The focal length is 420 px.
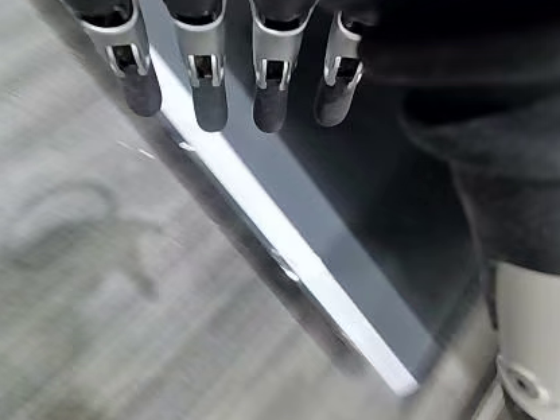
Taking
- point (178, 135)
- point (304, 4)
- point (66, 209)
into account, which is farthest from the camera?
point (66, 209)

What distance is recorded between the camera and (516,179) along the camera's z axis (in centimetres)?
6.2

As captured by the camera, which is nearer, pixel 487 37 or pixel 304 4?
pixel 487 37

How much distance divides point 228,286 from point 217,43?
18.59 inches

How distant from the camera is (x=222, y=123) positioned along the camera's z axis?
187mm

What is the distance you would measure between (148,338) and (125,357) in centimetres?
3.5

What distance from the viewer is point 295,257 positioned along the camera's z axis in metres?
0.485

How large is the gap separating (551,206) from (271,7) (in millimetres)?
95

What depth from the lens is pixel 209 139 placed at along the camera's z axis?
1.482 feet

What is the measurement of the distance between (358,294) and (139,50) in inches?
16.93

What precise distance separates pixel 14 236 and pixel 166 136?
222mm

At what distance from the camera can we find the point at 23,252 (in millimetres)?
488

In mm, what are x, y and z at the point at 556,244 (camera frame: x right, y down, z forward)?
(40, 5, 64)

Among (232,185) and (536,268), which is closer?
(536,268)

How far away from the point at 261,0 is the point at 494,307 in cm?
9.9

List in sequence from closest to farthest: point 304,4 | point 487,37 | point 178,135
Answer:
point 487,37 < point 304,4 < point 178,135

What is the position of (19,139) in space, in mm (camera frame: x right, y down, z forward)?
(-314, -85, 492)

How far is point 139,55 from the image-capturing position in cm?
13.8

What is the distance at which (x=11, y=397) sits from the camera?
47.6 cm

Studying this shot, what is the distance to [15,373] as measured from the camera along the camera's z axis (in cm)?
47.9

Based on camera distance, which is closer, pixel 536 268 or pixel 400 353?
pixel 536 268

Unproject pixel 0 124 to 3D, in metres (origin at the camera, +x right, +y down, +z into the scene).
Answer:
(-0.332, -0.102, 0.484)

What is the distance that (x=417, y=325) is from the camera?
547 mm
